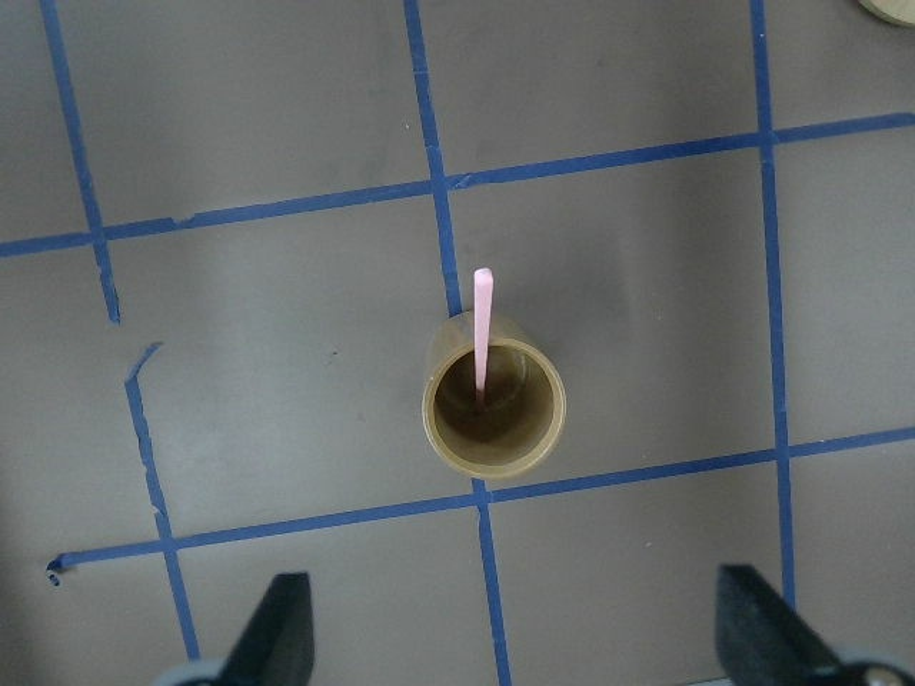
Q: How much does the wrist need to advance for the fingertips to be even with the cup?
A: 263 mm
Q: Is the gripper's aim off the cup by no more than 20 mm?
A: no
